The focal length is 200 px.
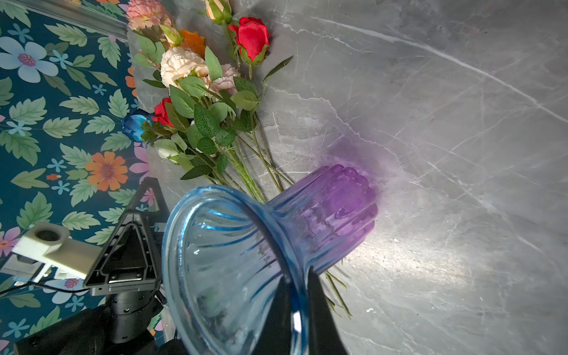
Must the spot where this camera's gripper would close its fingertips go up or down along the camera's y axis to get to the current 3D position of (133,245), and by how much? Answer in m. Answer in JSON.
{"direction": "down", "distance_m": 0.030}

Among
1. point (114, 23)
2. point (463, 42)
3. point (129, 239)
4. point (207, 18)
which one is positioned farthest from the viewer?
point (114, 23)

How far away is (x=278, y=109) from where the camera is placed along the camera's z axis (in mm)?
331

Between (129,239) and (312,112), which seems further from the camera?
(312,112)

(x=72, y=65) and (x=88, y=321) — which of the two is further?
(x=72, y=65)

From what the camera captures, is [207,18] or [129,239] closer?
[129,239]

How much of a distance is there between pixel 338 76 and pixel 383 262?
0.25 metres

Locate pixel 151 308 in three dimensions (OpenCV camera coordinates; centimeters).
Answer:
(-21.2, 18.5, 28.7)

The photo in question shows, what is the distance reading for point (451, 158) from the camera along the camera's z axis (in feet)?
0.73

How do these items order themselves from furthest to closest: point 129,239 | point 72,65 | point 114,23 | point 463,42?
point 114,23, point 72,65, point 129,239, point 463,42

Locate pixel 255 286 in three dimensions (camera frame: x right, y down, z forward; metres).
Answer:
(-0.027, 0.070, 0.128)

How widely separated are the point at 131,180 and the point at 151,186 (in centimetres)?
44.0

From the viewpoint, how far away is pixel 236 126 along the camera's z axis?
0.34 meters

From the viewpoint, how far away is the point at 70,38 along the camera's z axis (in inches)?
20.29

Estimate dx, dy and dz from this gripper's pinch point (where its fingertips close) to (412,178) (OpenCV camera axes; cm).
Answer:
(14.3, -4.3, 15.2)

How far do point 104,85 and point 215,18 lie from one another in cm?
48.2

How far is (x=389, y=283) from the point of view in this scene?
0.28 meters

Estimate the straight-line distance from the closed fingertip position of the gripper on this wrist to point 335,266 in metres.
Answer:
0.24

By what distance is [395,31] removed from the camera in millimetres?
236

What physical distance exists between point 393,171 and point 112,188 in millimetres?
740

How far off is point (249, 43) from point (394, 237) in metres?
0.33

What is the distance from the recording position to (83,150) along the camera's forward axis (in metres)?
0.53

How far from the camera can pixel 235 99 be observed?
0.956 feet

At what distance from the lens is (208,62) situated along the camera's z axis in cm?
31.0

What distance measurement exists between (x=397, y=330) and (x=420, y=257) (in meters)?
0.11

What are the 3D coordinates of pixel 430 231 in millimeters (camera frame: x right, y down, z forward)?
(162, 69, 243)

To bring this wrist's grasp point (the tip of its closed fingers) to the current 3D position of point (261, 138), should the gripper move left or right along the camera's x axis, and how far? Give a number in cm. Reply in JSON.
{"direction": "left", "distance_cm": 6.1}
